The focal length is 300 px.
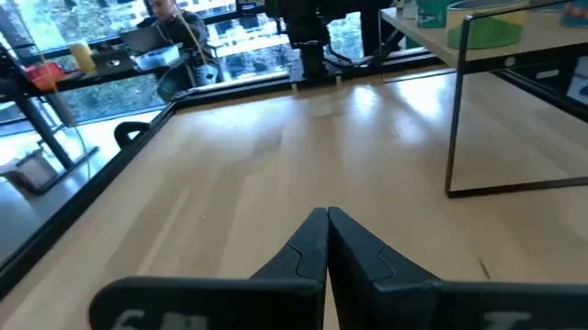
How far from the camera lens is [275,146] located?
0.51 meters

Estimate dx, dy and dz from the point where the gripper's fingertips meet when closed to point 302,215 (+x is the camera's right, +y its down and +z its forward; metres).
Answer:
(-0.003, 0.037, 0.236)

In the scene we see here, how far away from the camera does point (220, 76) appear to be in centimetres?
303.0

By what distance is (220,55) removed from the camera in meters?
3.15

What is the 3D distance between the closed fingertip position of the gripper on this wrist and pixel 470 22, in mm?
224

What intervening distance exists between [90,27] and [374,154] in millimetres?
3943

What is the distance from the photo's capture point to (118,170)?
529 millimetres

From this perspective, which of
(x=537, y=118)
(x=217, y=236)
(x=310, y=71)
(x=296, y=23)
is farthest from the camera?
(x=310, y=71)

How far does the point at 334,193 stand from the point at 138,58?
2.11m

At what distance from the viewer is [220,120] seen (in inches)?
25.80

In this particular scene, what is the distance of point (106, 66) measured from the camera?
2.02 metres

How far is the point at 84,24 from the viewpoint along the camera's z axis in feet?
10.45

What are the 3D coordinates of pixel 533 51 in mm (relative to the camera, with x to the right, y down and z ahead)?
(197, -97, 245)

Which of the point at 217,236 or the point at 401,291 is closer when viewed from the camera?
the point at 401,291

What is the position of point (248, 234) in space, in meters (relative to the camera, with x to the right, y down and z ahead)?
(-0.054, 0.075, 0.335)

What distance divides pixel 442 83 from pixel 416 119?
0.576ft

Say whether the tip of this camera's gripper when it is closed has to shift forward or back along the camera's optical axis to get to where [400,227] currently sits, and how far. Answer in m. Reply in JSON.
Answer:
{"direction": "forward", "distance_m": 0.193}

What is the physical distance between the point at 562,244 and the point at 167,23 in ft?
9.43

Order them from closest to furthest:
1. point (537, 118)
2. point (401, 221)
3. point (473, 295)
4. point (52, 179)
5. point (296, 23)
point (473, 295), point (401, 221), point (537, 118), point (296, 23), point (52, 179)

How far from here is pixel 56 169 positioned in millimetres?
2819

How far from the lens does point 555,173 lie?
32.8cm

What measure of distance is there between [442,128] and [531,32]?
0.19 meters

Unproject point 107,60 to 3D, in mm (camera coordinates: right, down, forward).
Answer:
(-1299, -741, 2017)

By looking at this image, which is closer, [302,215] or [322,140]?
[302,215]

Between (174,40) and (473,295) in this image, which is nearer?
(473,295)

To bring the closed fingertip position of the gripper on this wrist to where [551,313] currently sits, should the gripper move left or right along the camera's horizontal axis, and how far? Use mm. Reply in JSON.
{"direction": "right", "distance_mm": 20}

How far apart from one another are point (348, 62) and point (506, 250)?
24.00 inches
